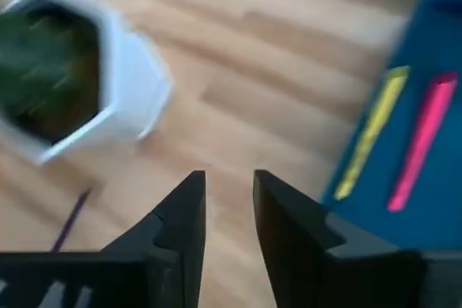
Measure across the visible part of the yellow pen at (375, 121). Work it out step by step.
True size ~ 14.1 cm
Endpoints: (341, 199), (400, 67)
Size in pixels = sqrt((400 - 341)**2 + (199 - 67)**2) = 145 px
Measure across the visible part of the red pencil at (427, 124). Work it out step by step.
True size ~ 14.1 cm
Endpoints: (395, 211), (448, 71)
Size in pixels = sqrt((448 - 395)**2 + (211 - 71)**2) = 150 px
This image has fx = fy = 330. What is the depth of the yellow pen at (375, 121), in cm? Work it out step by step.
Depth = focal length * true size / size in pixels = 330 * 14.1 / 145 = 32.1 cm
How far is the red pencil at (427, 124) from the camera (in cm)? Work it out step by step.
Depth = focal length * true size / size in pixels = 330 * 14.1 / 150 = 31.0 cm
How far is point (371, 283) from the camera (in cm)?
4.6
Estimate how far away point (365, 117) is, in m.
0.316
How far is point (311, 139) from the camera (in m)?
0.336
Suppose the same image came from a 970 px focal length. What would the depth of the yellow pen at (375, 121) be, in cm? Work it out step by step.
Depth = focal length * true size / size in pixels = 970 * 14.1 / 145 = 94.3 cm
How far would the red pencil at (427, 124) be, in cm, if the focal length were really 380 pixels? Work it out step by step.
Depth = focal length * true size / size in pixels = 380 * 14.1 / 150 = 35.7 cm
